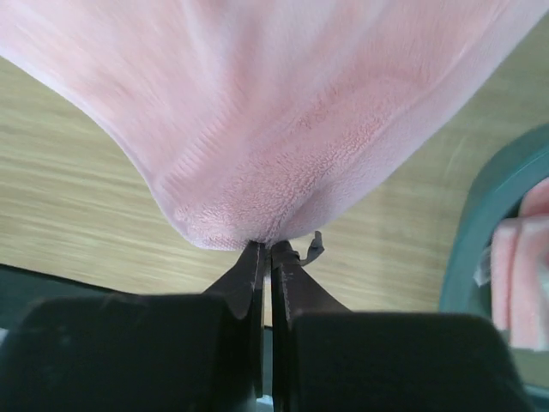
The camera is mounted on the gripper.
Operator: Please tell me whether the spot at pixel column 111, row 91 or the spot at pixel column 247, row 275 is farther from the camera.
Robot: the spot at pixel column 111, row 91
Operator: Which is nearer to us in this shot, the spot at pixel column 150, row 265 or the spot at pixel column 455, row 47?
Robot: the spot at pixel column 455, row 47
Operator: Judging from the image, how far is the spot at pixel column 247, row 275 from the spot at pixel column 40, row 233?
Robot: 11.6 inches
